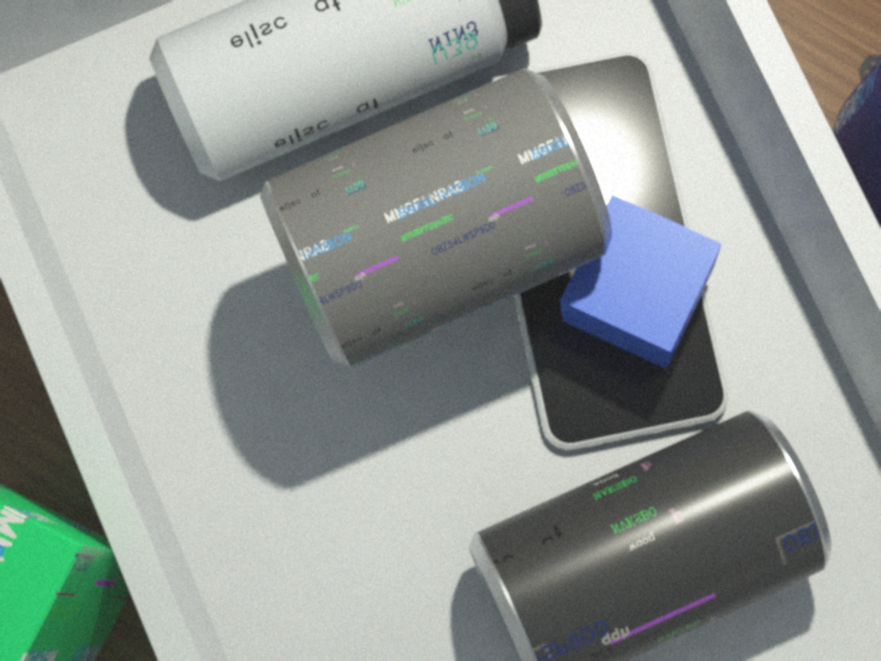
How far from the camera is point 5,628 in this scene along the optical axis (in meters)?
0.55

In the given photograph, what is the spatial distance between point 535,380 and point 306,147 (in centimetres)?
13.5

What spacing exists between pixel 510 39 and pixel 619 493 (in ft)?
0.61

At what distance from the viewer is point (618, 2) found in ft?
2.33

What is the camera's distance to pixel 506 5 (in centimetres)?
65.6

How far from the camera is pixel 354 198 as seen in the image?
1.913 ft

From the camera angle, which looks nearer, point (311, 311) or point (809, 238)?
point (311, 311)

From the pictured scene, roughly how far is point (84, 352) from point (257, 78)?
123 mm

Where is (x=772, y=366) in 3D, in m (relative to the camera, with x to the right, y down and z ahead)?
(0.134, 0.015, 0.685)

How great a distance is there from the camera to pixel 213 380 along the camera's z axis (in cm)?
68.3

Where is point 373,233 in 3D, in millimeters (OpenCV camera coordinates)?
(-23, -33, 580)

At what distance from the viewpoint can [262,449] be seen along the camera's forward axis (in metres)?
0.68

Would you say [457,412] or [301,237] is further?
[457,412]

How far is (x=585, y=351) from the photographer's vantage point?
67.7cm

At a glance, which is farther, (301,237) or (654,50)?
(654,50)

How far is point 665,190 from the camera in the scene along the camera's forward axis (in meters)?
0.69

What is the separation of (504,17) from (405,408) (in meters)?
0.16
